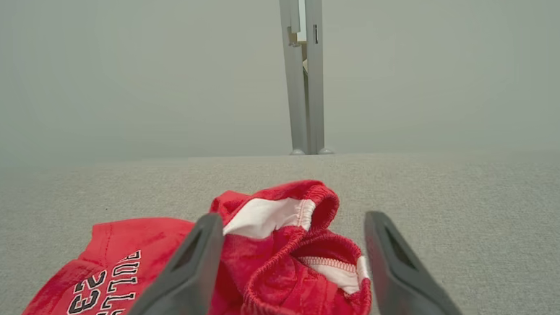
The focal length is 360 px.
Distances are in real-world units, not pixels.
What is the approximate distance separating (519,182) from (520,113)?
0.401 m

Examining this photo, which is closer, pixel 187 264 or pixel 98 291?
pixel 187 264

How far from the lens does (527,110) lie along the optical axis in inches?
28.33

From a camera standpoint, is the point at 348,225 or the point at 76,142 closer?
the point at 348,225

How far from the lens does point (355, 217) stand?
360mm

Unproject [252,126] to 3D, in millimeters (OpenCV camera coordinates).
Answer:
(-62, -69, 819)

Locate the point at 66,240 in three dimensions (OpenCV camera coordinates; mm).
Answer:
(-227, 88, 367)

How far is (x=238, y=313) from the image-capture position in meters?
0.245

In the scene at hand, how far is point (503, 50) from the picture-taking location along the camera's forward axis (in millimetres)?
682

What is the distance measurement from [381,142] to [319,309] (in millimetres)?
619

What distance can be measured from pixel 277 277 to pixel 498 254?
197 mm

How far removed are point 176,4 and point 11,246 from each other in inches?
21.23

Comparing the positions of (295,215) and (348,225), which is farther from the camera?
(348,225)

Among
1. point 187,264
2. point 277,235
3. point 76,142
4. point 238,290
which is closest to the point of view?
point 187,264

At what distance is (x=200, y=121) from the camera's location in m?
0.830

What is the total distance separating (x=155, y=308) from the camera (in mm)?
72

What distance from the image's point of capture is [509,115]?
2.393ft

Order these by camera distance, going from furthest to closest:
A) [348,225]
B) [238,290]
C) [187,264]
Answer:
1. [348,225]
2. [238,290]
3. [187,264]

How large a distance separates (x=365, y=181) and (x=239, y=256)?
236 millimetres

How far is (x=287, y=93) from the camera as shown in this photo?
779 mm

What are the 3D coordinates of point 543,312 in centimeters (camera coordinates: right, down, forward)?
(19.1, 11.2, 24.3)

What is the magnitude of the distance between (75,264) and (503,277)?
0.352m

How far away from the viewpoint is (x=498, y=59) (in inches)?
27.16
